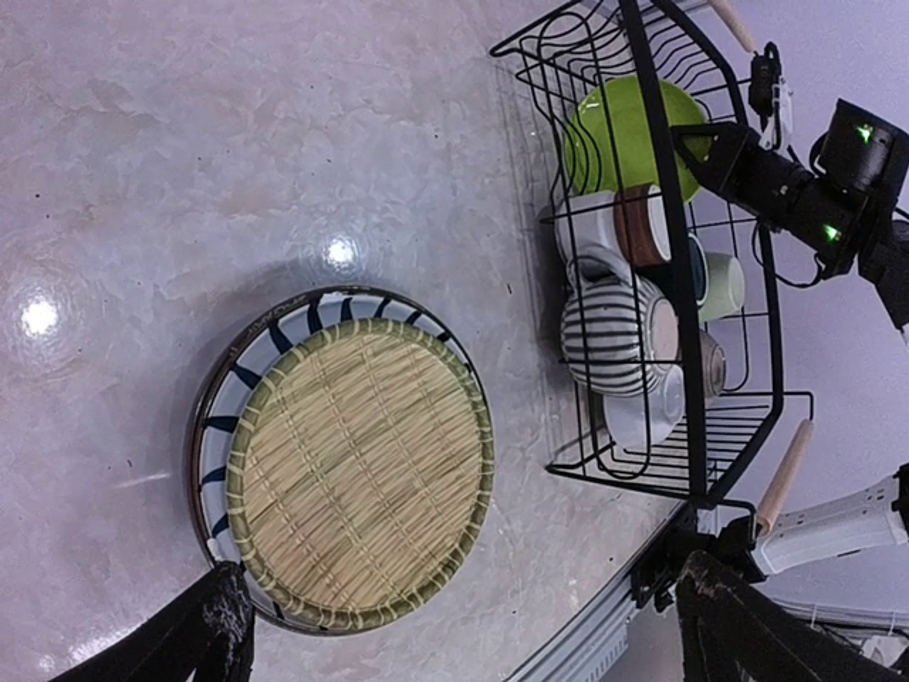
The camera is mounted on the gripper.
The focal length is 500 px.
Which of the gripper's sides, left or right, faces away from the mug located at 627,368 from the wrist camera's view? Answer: left
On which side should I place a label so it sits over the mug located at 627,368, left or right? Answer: right
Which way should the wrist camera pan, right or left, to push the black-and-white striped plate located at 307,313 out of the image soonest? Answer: right
